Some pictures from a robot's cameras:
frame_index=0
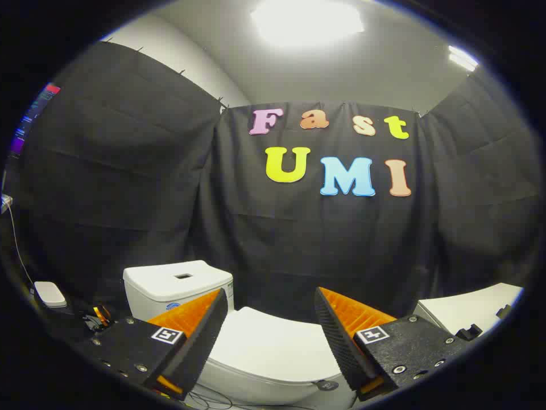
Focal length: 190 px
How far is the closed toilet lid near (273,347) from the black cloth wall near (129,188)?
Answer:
114.8 cm
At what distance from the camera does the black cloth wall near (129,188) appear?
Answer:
87.0 cm
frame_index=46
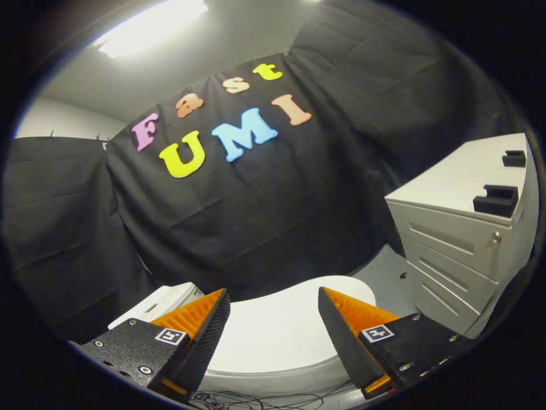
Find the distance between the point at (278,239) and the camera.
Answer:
109.4 cm
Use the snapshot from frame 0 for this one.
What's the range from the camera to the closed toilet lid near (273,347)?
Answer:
39.0 cm
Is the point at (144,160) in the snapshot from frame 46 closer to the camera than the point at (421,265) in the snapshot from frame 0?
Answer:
no
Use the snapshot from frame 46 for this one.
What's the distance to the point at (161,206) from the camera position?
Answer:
108.9 cm
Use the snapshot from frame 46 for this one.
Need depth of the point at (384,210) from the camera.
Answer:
106.7 cm
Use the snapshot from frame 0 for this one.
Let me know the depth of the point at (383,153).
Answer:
111.2 cm
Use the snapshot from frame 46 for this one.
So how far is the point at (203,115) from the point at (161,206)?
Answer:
77.8 cm
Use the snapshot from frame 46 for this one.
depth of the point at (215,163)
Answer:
110.3 cm
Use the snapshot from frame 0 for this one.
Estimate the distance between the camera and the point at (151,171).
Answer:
100.7 cm
